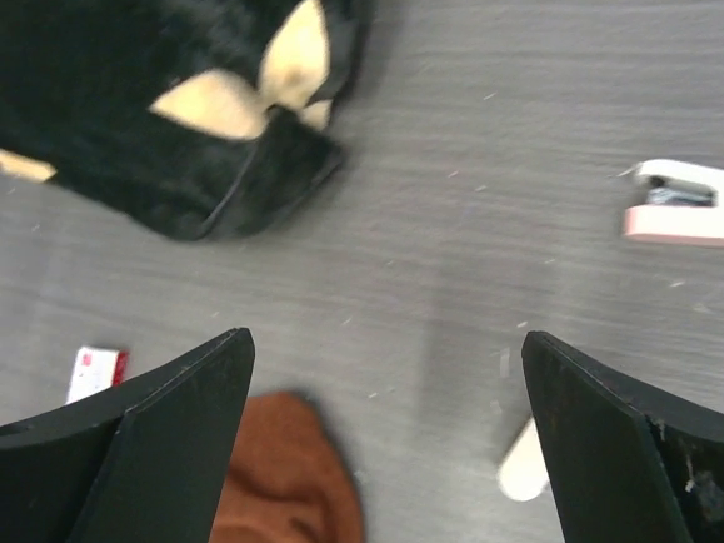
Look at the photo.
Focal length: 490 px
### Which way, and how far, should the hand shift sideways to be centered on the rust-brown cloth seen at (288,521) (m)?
Left: 0.055 m

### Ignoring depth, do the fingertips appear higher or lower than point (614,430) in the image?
Higher

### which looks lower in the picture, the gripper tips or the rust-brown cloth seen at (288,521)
The rust-brown cloth seen at (288,521)

